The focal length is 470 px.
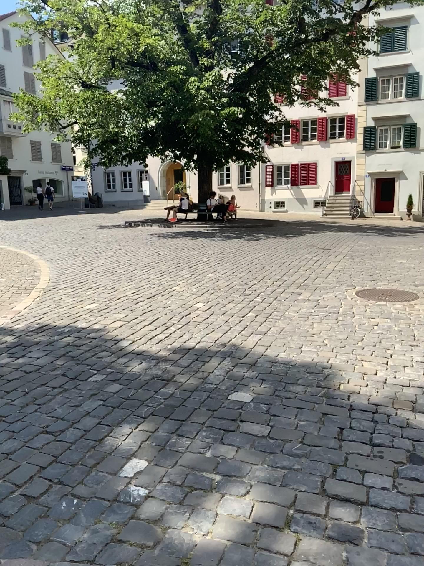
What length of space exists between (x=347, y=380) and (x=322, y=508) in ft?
5.04

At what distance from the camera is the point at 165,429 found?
293 cm

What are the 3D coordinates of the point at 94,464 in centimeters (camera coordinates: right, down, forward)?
(-65, 100, 258)

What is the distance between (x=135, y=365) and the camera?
400 cm

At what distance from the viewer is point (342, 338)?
4.50 m

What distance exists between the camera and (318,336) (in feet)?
15.0

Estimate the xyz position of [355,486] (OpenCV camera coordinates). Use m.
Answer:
(0.71, 1.02, 2.34)

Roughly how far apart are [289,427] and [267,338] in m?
1.68

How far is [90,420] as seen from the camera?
306 cm

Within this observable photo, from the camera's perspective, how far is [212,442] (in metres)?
2.77

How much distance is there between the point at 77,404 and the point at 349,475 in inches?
73.0

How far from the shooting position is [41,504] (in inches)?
89.5

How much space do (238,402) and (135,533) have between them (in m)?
1.35

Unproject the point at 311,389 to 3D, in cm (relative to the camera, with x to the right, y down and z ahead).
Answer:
(72, 79, 346)

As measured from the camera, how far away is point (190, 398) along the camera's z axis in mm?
3363

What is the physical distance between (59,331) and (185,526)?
3227mm

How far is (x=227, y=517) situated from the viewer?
2137 millimetres
